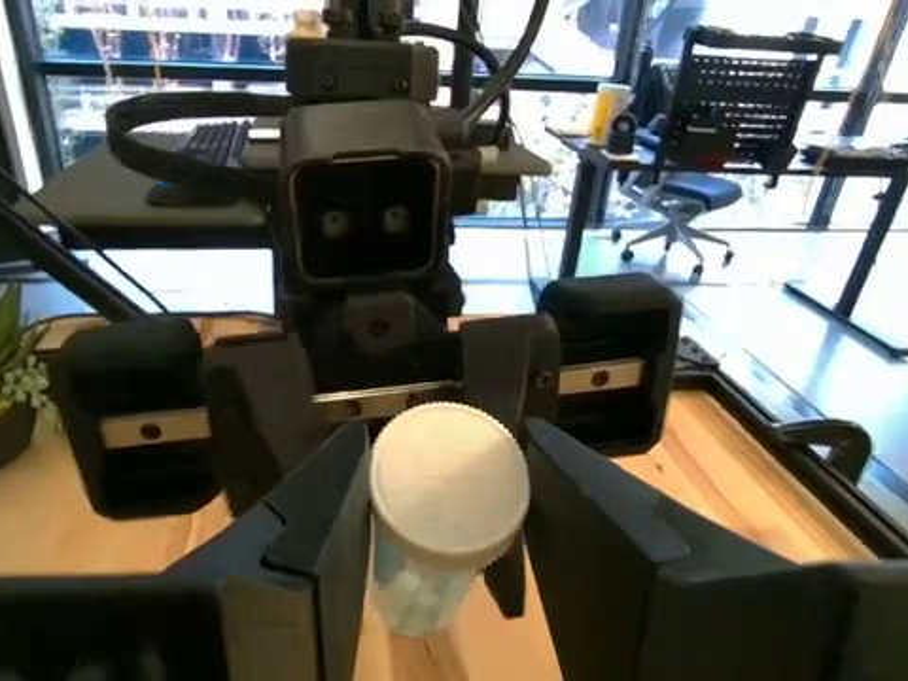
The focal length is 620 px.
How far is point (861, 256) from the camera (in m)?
2.724
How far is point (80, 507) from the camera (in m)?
0.446
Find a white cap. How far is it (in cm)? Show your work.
Location: (447, 464)
Opposite edges: (449, 403), (449, 568)
Apparent span = 568 - 403 = 165 px
True span ≈ 2.5 cm
Depth = focal length * true span / apparent span = 620 * 2.5 / 165 = 9.4 cm
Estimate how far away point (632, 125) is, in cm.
206.6
